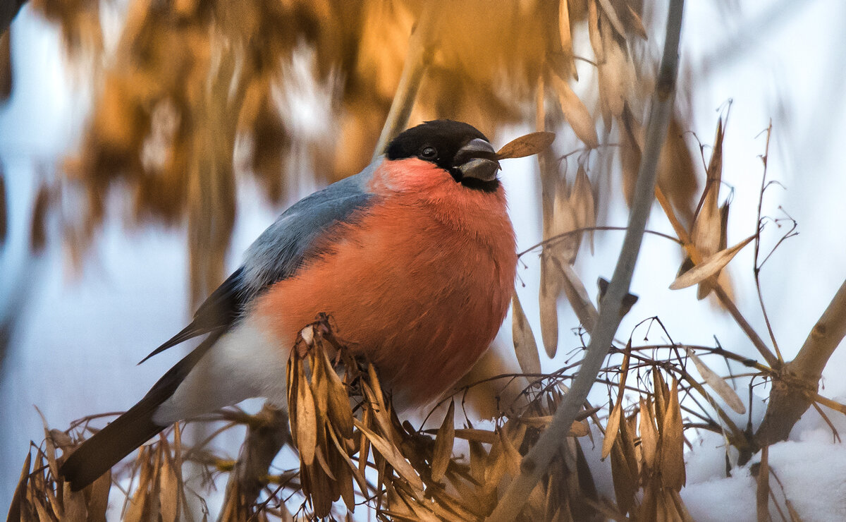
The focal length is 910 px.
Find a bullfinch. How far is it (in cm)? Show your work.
Position in the image: (354, 272)
Edge pixels: (59, 472), (503, 195)
Size in the image = √((503 - 59)² + (472 - 195)²) = 523 px
Real size ≈ 14.5 cm
Distance = focal length × real size / size in the image = 910 × 14.5 / 523 = 25.2 cm
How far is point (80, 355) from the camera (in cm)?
25.9
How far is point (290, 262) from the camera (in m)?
0.260
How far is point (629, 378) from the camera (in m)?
0.214
